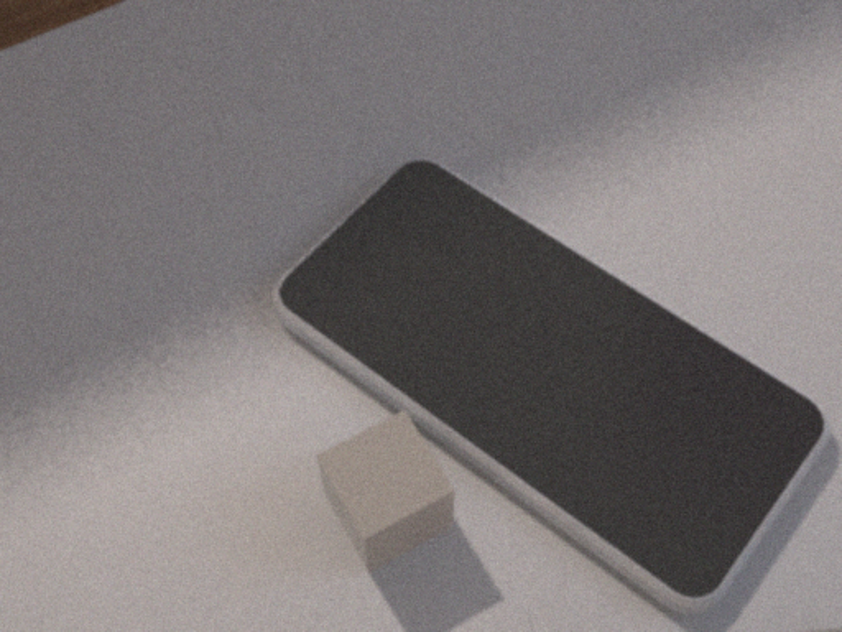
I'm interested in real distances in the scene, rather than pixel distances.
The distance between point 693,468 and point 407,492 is 7.7 centimetres.
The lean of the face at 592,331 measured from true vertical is 90°.
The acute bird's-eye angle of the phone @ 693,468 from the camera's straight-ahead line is 51°.
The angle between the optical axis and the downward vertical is 31°.
